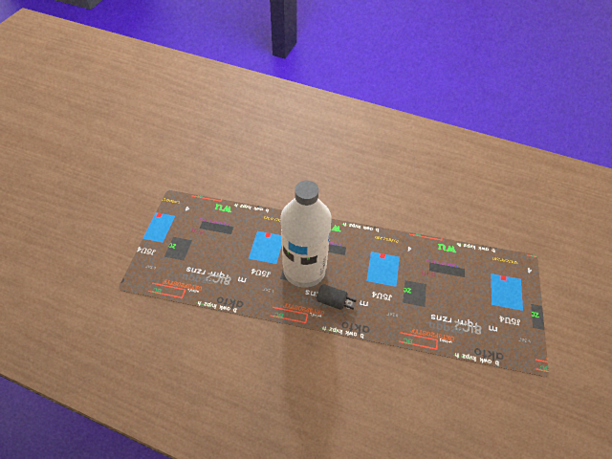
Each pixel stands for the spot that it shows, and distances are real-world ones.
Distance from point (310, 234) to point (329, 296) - 127 millimetres
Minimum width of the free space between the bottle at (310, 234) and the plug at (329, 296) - 10 millimetres
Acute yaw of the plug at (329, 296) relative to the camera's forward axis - 70 degrees
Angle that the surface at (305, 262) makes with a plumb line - 0 degrees
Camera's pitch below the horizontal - 55 degrees
